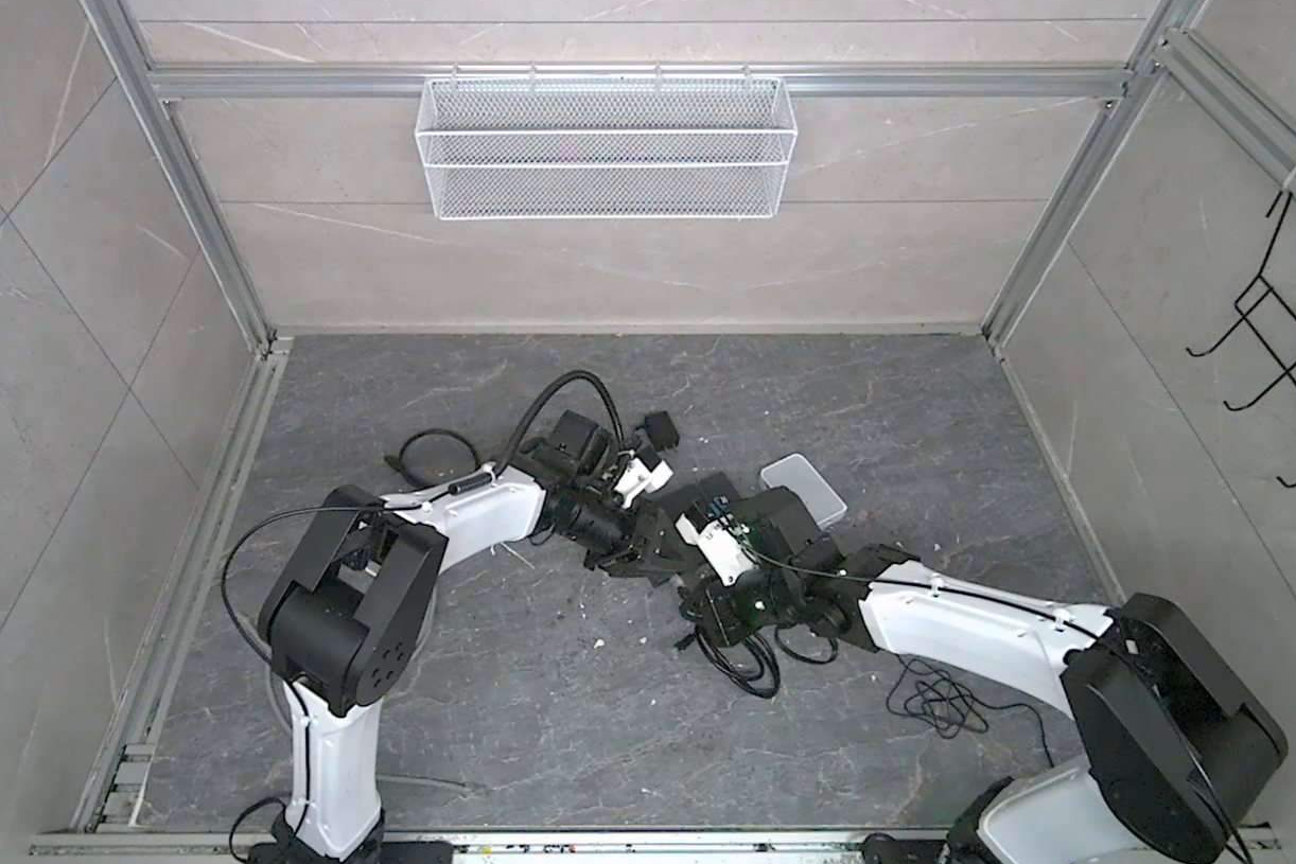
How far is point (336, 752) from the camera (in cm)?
56.7
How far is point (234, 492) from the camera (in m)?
1.06
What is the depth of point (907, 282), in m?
1.21
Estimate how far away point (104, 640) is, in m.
0.89
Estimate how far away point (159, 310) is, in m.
1.01
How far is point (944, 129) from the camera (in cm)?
101.0
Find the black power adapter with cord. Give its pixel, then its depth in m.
(662, 430), 1.098 m
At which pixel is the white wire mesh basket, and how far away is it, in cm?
(721, 155), 90.9 cm
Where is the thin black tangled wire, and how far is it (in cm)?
(925, 689), 86.9 cm
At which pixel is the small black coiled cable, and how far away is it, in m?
(397, 461), 1.062 m
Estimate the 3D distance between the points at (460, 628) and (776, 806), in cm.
39.7
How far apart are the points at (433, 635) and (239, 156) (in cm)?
68.0
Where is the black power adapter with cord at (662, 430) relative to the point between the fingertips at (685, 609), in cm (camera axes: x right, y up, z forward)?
-0.8, 19.4, 21.5
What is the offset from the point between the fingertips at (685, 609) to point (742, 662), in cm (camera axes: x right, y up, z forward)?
6.7, -6.4, 0.9
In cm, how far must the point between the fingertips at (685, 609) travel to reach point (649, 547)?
11.4
